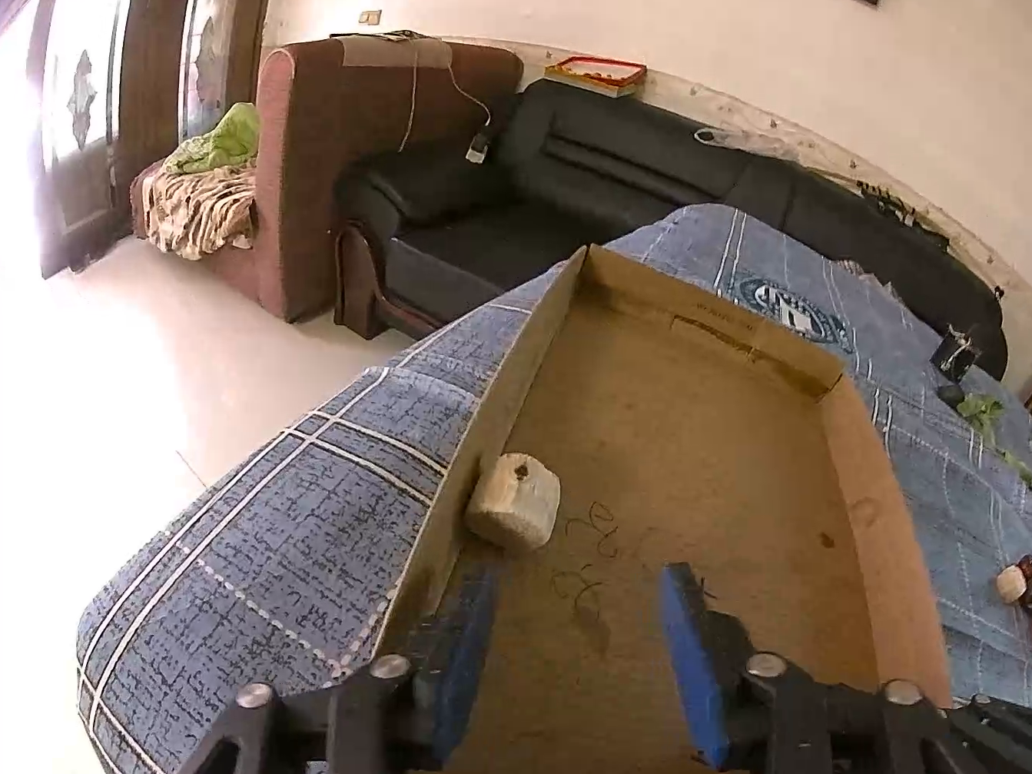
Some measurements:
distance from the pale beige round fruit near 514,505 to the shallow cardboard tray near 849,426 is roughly 24 cm
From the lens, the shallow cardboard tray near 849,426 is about 27 cm away.
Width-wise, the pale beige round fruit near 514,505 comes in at 3 cm.
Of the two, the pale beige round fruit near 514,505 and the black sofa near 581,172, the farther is the black sofa.
